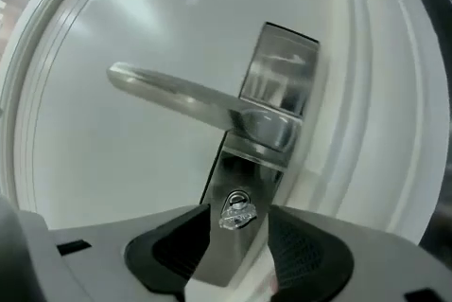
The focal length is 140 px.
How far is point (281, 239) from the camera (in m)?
0.09
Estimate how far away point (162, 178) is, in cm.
14.4
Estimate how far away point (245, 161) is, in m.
0.13
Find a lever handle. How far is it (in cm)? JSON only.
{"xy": [178, 93], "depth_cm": 7.5}
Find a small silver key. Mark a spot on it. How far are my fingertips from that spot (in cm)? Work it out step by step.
Where the fingertips would meet: pixel (227, 203), depth ≈ 10.7 cm
Small silver key: pixel (237, 210), depth ≈ 12.8 cm
Ahead = object depth - fingertip depth = 12.8 - 10.7 = 2.1 cm
Right of the fingertips ≈ 0.9 cm
Down from the fingertips ≈ 1.8 cm
Straight-line distance = √(ahead² + right² + down²) = √(2.1² + 0.9² + 1.8²) = 2.9 cm
